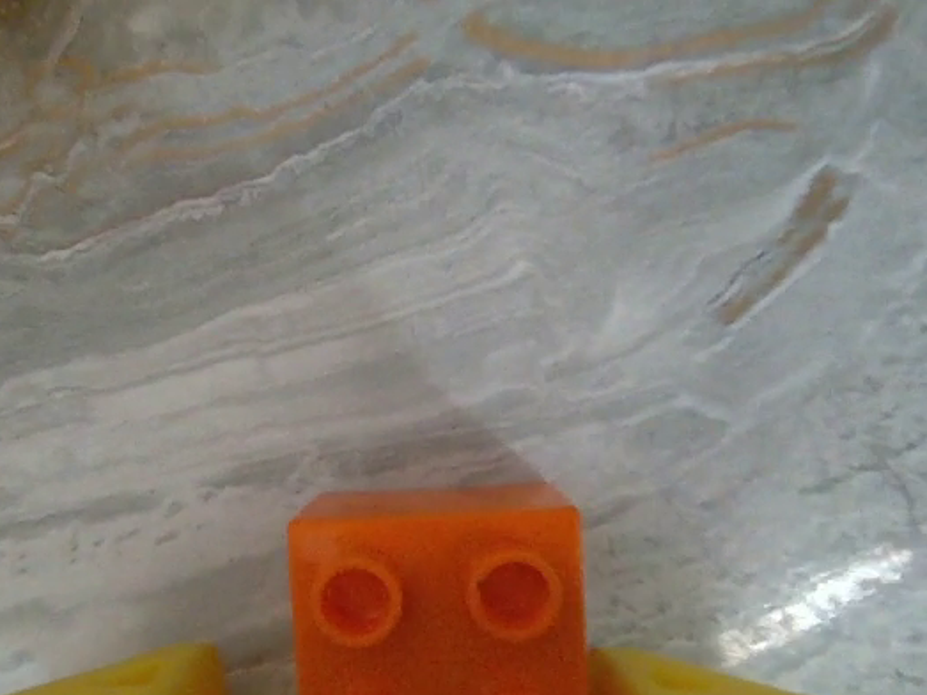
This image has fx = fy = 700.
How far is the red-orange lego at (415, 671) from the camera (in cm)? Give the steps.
True size ≈ 3.1 cm
Opposite edges: (297, 678), (585, 663)
Apparent size = sqrt((585 - 297)^2 + (678 - 663)^2) = 288 px
Distance = focal length * true size / apparent size = 700 * 3.1 / 288 = 7.5 cm
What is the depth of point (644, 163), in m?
0.089
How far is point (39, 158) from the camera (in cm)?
9.4
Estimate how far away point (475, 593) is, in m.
0.071
